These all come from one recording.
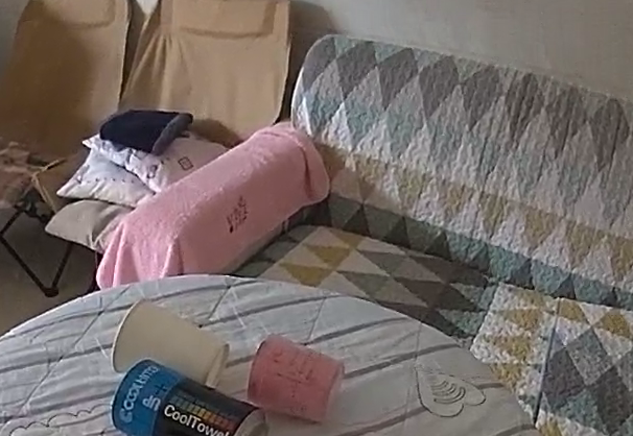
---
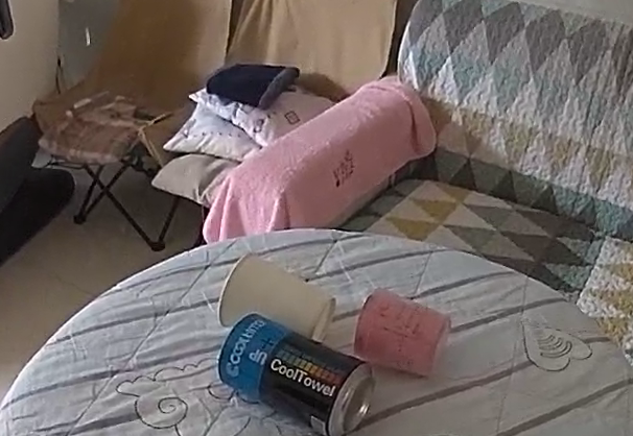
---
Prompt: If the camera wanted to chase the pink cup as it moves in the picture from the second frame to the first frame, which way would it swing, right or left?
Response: left

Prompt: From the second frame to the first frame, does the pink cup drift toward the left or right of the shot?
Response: left

